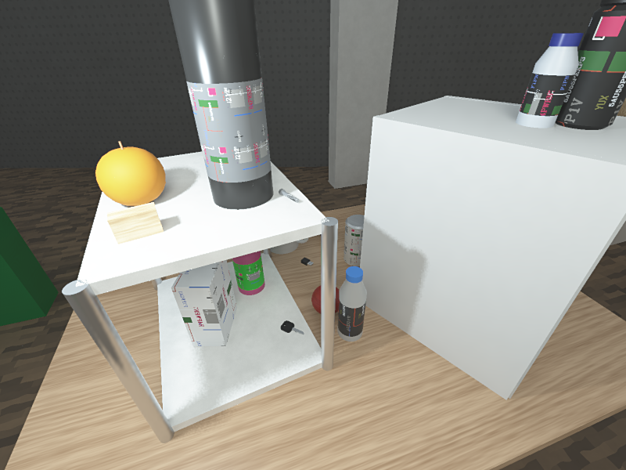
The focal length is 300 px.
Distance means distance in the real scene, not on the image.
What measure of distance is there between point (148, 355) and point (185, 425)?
0.567 ft

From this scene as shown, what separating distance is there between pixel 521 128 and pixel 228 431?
605 mm

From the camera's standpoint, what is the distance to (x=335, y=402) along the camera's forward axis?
501mm

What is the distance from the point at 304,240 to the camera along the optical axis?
32.95 inches

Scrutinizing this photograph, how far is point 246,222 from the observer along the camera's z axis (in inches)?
15.23

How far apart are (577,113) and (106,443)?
80.0 cm

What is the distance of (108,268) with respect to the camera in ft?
1.033

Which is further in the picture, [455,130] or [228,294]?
[228,294]

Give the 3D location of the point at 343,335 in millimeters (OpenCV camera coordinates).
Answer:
(61, 197, 595)

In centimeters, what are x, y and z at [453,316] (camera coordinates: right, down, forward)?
(23.6, 13.6, 50.9)

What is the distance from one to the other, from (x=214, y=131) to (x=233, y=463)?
1.485ft

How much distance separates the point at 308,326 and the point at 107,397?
0.368m

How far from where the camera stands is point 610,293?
1.561 m

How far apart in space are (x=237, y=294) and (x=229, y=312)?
9.1 centimetres

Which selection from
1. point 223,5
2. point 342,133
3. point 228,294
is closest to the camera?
point 223,5

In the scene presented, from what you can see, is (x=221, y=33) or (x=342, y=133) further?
(x=342, y=133)

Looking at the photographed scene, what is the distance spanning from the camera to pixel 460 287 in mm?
477

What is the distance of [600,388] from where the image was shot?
1.678 feet

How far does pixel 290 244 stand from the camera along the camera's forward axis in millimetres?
830

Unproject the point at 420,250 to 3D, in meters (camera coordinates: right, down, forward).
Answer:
(0.179, 0.025, 0.505)

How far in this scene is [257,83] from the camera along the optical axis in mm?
352

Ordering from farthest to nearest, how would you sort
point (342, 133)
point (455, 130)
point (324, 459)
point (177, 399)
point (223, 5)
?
1. point (342, 133)
2. point (177, 399)
3. point (324, 459)
4. point (455, 130)
5. point (223, 5)

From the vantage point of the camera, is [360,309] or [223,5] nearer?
[223,5]
